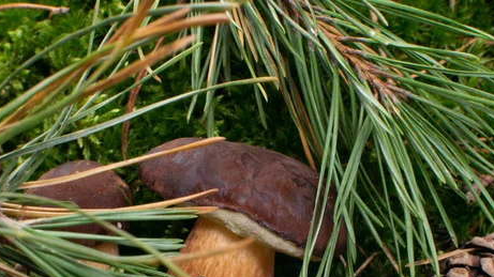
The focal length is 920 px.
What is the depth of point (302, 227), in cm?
32.2
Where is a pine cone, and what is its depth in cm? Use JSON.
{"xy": [489, 276], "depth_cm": 35.0}
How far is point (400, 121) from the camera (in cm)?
32.1
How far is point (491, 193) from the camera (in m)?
0.393
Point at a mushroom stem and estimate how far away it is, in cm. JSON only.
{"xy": [231, 271], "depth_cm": 34.5}
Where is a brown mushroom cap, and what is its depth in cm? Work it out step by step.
Pixel: (245, 191)
Edge pixels: (149, 153), (344, 230)
Span in the image = sqrt((344 - 149)**2 + (230 - 153)**2) = 210 px
True span ~ 7.3 cm
Depth = focal length * true span / span in the image = 920 * 7.3 / 210 = 32.0 cm
